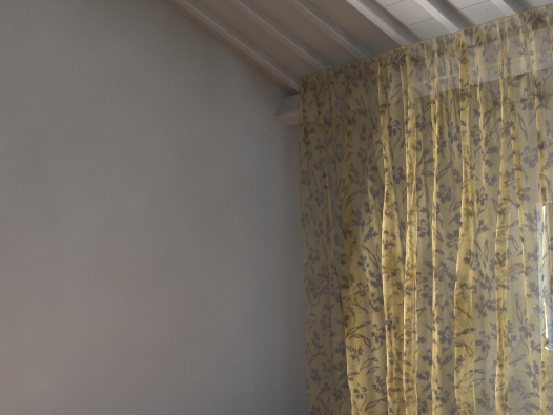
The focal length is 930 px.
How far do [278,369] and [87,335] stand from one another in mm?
1566

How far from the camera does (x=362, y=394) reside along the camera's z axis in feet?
78.4

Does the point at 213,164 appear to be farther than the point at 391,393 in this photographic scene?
No

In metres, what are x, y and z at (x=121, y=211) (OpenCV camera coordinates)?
(-1.05, 0.03, 6.33)

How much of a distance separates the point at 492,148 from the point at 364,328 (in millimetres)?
4056

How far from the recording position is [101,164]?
6.27m

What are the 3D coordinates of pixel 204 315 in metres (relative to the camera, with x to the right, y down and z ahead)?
(-0.51, 0.77, 6.66)

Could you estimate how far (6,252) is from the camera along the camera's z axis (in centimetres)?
586

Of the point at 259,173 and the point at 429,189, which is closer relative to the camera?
the point at 259,173

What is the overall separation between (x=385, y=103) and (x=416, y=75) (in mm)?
9510

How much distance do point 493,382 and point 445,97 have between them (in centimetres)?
445

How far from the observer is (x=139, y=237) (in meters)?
6.40

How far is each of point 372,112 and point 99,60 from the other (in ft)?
33.9

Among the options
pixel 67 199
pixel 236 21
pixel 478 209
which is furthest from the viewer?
pixel 478 209

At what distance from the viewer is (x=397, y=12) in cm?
570

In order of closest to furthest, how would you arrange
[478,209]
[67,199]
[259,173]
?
1. [67,199]
2. [259,173]
3. [478,209]

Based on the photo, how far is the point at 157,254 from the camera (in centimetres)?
647

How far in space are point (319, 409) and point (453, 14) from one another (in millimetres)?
12380

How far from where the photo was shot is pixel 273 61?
6815 mm

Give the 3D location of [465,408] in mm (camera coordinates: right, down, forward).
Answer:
(4384, 4664, 21652)

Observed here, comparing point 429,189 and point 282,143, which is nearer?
point 282,143

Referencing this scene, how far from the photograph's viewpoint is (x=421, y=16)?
5.65 m

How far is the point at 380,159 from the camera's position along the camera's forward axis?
16579 millimetres
